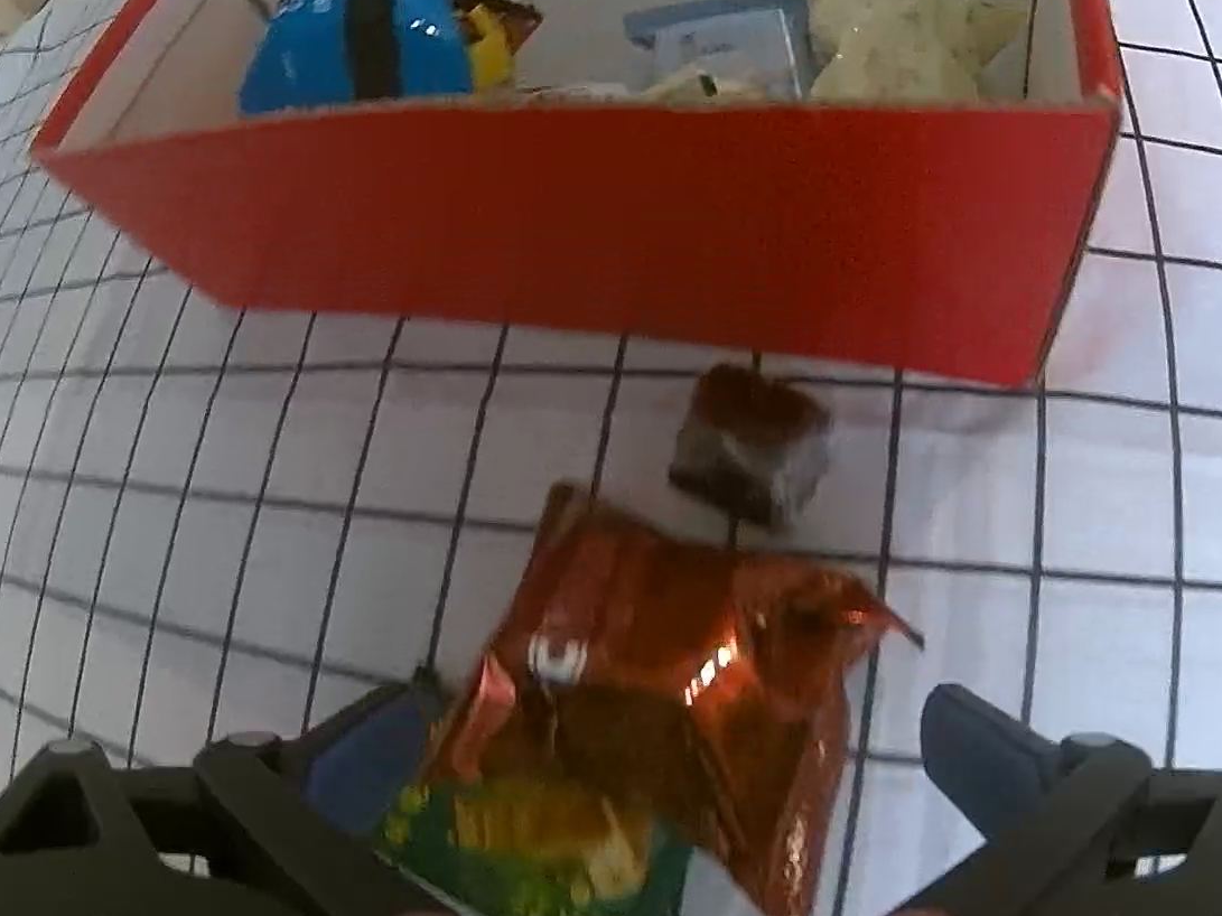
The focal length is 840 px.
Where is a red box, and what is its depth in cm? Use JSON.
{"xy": [584, 231], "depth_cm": 16.9}
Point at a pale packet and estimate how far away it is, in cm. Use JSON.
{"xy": [908, 40], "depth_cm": 19.3}
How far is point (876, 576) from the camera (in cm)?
19.6
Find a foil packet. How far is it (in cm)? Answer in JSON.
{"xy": [684, 690], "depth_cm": 14.6}
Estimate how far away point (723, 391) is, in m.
0.193
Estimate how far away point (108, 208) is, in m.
0.197
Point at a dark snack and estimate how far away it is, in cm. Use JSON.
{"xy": [752, 444], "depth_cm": 18.5}
